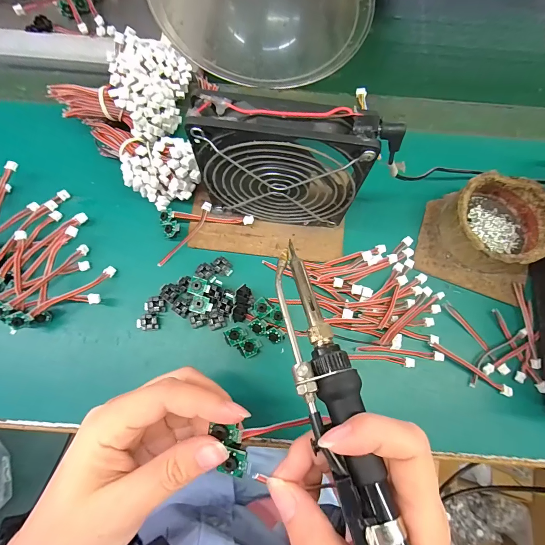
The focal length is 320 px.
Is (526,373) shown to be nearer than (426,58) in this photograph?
Yes

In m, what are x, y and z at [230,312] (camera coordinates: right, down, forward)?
(-0.036, 0.034, 0.266)

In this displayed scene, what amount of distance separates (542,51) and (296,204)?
0.37 m

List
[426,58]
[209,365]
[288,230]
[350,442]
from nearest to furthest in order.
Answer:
[350,442]
[209,365]
[288,230]
[426,58]

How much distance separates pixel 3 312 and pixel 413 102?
1.421ft

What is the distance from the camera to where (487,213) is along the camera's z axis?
29.7 centimetres

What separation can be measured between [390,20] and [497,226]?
10.77 inches

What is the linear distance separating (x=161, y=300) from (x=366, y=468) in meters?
0.20

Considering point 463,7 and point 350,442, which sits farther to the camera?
point 463,7

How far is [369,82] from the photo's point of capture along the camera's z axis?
34.8 centimetres

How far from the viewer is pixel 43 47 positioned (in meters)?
0.34

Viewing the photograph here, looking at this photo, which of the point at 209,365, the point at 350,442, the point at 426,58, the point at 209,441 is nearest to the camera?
the point at 350,442

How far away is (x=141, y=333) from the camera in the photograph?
274 millimetres

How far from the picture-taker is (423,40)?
14.47 inches

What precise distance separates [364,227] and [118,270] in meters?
0.23

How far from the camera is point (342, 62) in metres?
0.30

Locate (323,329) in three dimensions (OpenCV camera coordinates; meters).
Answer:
(0.027, 0.030, 0.165)

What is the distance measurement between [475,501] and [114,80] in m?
1.19

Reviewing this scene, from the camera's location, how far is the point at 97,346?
0.27 meters

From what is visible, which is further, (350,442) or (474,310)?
(474,310)

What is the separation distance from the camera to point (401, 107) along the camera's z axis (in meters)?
0.34

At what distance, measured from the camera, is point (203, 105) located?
0.19m

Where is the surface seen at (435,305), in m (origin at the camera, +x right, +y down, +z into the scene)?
(0.147, 0.030, 0.284)
